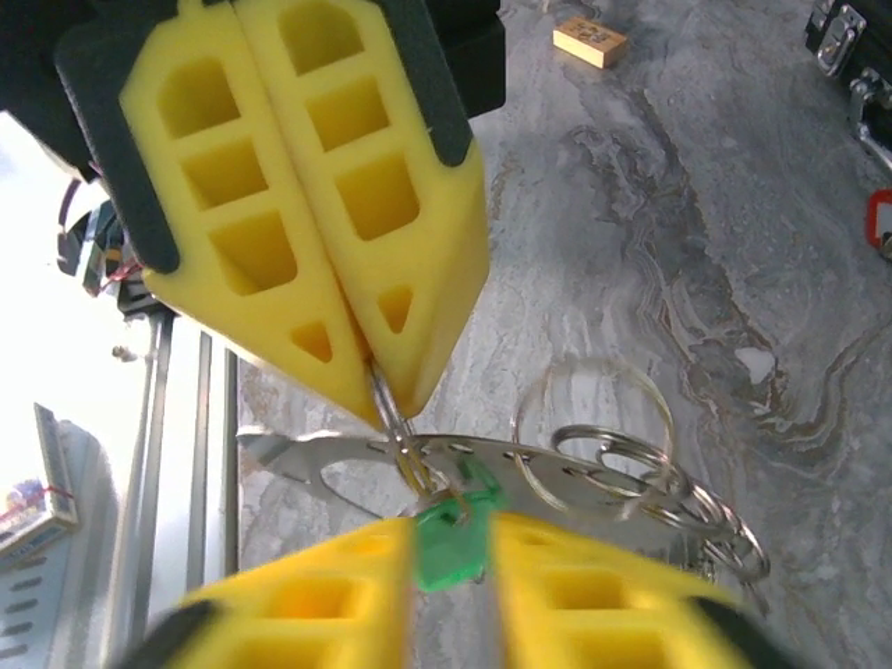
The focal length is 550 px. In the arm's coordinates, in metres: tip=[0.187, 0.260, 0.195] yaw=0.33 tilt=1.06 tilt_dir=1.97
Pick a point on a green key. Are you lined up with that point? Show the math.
Green key: pixel (453, 541)
Going straight down, the gripper lands at: (466, 564)
Gap right in the picture ~ -0.002 m
Gap up in the picture ~ 0.005 m
Picture right, in the arm's axes = (cos(yaw), sin(yaw)) = (cos(0.33), sin(0.33)) = (0.946, 0.324)
Picture up, in the arm's axes = (-sin(yaw), cos(yaw)) = (-0.324, 0.946)
Move = gap right * picture right + gap up * picture up = -0.002 * (0.946, 0.324) + 0.005 * (-0.324, 0.946) = (-0.004, 0.004) m
Target = tip + move = (0.187, 0.260) + (-0.004, 0.004) = (0.183, 0.264) m
Length of the move = sqrt((-0.004)**2 + 0.004**2) = 0.006 m
Lined up (within 0.02 m)? 0.006 < 0.02, so yes
